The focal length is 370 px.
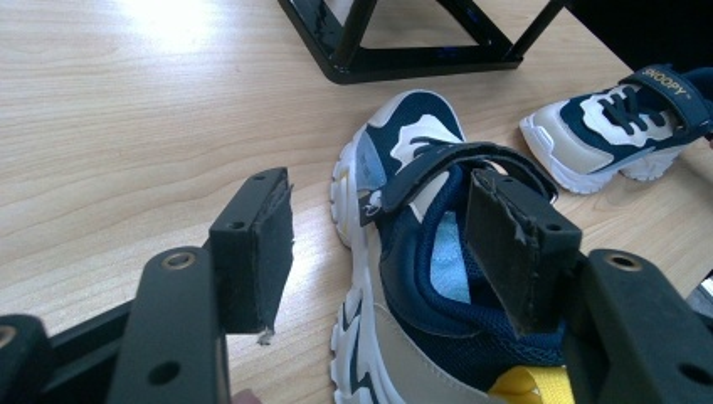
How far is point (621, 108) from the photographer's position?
33.0cm

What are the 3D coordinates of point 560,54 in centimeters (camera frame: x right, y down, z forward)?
(28.9, -20.8, 51.1)

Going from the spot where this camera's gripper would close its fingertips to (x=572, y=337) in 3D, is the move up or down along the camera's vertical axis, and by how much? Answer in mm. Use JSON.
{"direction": "down", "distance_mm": 32}

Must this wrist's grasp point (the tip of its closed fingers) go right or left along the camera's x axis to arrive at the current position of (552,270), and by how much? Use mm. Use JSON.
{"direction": "right", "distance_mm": 37}

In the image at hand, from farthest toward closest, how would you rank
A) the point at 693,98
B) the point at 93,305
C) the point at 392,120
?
the point at 693,98
the point at 392,120
the point at 93,305

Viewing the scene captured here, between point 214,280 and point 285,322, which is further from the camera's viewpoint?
point 285,322

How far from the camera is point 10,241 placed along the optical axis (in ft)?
0.534

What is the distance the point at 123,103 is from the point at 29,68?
0.052 metres

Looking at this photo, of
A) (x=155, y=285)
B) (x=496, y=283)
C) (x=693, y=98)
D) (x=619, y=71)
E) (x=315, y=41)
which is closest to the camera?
(x=155, y=285)

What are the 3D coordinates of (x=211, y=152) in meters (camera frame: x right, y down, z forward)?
(-0.090, -0.031, 0.225)

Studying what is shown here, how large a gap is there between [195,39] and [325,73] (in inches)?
3.94

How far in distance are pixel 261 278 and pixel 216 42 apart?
256 millimetres

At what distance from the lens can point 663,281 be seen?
6.6cm

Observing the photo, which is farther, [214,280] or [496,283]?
[496,283]

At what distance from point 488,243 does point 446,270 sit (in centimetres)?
7.3

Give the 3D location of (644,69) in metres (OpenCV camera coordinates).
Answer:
(0.288, -0.132, 0.361)

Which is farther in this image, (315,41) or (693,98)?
(693,98)

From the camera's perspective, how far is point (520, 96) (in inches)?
15.82

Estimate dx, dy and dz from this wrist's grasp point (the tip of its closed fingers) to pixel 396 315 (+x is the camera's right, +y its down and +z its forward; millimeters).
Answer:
(11, 50, 37)

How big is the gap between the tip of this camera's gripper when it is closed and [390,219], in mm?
59

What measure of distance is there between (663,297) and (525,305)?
0.025 meters

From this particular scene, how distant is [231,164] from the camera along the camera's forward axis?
8.85 inches

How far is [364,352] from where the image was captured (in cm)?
16.0

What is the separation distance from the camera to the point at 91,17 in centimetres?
24.7

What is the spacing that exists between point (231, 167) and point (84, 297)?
10.0 cm

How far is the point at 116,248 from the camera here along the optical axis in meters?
0.177

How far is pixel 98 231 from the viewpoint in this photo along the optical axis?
177 mm
